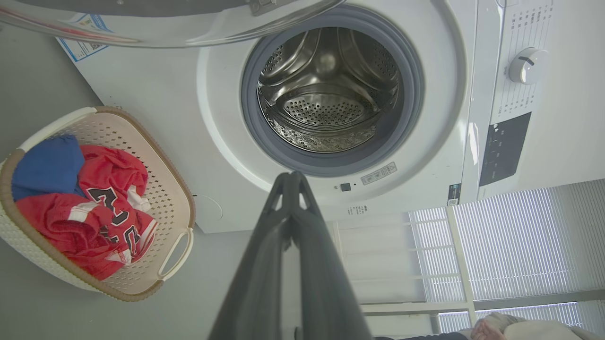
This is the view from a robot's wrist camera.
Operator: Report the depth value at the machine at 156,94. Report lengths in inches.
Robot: 18.0 inches
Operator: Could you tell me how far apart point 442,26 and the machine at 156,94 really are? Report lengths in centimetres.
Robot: 52.6 centimetres
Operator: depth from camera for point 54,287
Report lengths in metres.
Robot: 0.377 metres
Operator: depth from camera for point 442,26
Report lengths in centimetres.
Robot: 34.7 centimetres
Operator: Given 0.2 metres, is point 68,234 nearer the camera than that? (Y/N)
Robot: N
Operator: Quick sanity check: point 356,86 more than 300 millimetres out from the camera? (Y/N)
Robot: Y
